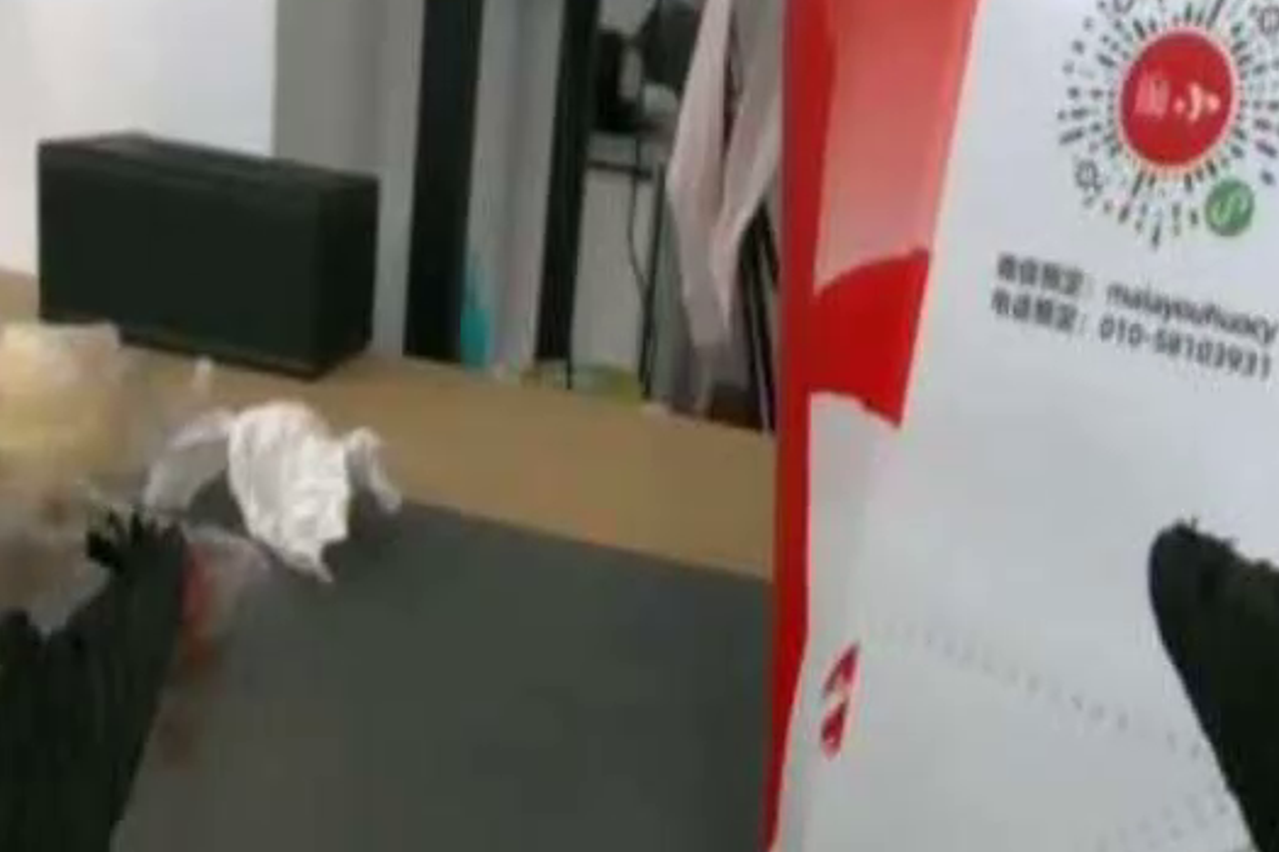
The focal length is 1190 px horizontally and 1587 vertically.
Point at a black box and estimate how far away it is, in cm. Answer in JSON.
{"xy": [191, 247], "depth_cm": 78.2}
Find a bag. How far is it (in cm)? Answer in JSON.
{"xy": [1263, 169], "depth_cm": 24.1}
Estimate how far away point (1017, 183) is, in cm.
26.4
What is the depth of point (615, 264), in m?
2.00
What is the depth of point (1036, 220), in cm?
26.2
